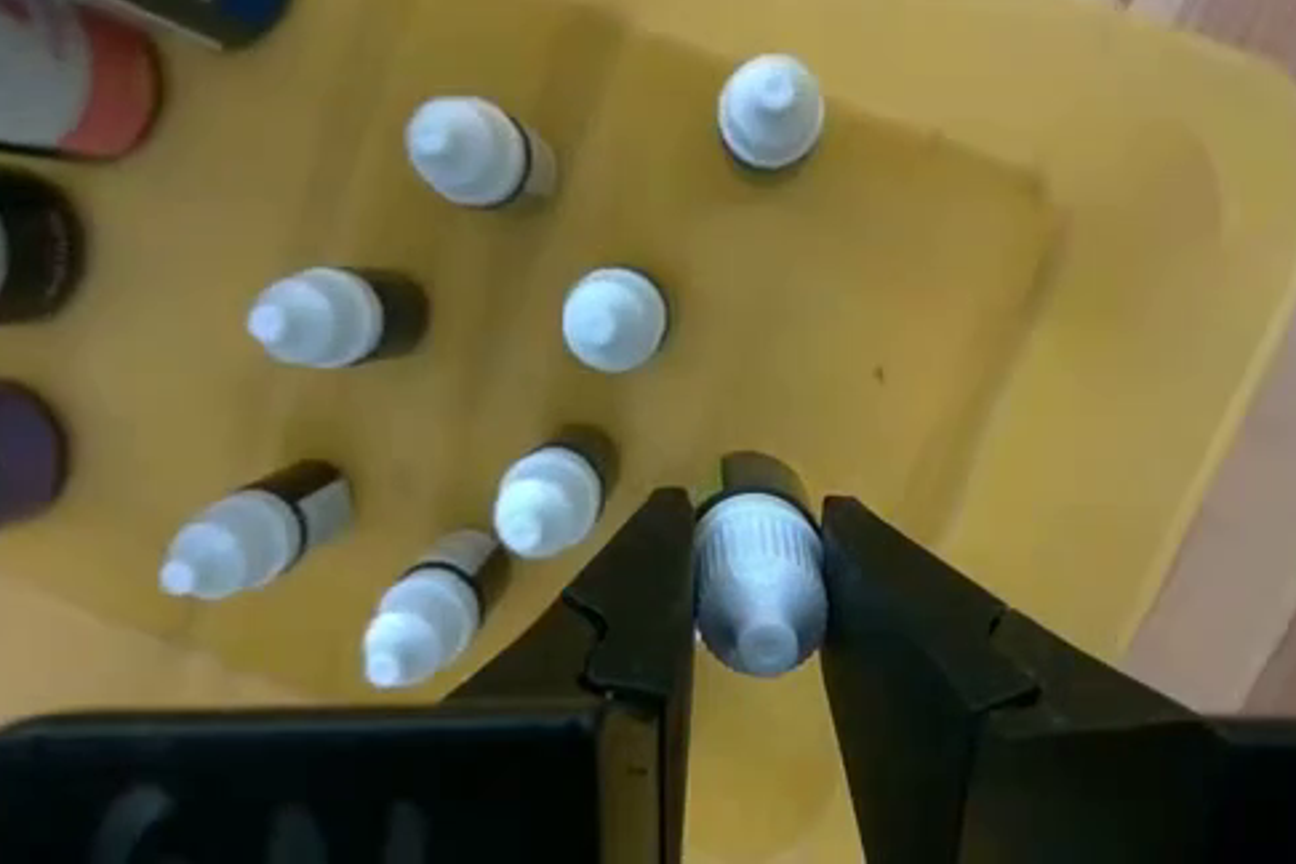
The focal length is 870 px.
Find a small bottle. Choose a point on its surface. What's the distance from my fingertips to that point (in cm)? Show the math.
Where the fingertips would meet: pixel (777, 542), depth ≈ 11.0 cm
Small bottle: pixel (254, 532), depth ≈ 15.6 cm
Ahead = object depth - fingertip depth = 15.6 - 11.0 = 4.6 cm
Right of the fingertips ≈ -9.1 cm
Down from the fingertips ≈ 0.6 cm
Straight-line distance = √(ahead² + right² + down²) = √(4.6² + (-9.1)² + 0.6²) = 10.2 cm
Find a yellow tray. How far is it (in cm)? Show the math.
Pixel: (985, 305)
Edge pixels: (78, 301), (1294, 301)
Apparent span = 1294 - 78 = 1216 px
Real span ≈ 25.9 cm
Depth = focal length · real span / apparent span = 870 · 25.9 / 1216 = 18.5 cm
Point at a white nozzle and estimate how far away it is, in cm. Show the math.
Pixel: (617, 305)
Edge pixels: (614, 270), (614, 372)
Apparent span = 372 - 270 = 102 px
Real span ≈ 1.7 cm
Depth = focal length · real span / apparent span = 870 · 1.7 / 102 = 14.5 cm
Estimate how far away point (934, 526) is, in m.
0.185
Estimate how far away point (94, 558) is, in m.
0.198
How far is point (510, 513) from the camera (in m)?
0.143
